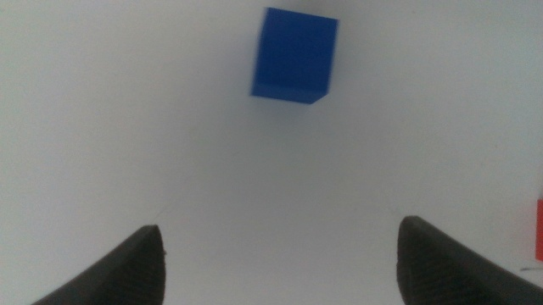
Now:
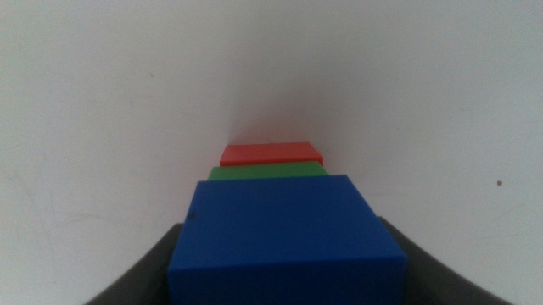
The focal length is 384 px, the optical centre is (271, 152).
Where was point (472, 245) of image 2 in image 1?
out of view
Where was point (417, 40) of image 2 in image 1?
out of view
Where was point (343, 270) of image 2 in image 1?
moved
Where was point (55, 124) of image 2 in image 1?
[448, 172]
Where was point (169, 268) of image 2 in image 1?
on the gripper
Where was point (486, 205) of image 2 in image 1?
out of view
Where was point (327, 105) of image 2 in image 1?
out of view
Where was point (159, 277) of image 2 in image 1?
on the gripper
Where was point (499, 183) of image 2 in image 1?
out of view
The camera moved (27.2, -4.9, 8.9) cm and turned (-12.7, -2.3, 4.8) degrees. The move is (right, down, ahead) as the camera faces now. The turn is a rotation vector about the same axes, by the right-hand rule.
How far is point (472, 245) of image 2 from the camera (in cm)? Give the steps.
Match in image 1: out of view, so can't triangulate
Depth ≈ 25.4 cm
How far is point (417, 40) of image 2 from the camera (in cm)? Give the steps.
Match in image 1: out of view, so can't triangulate
Depth ≈ 23.1 cm
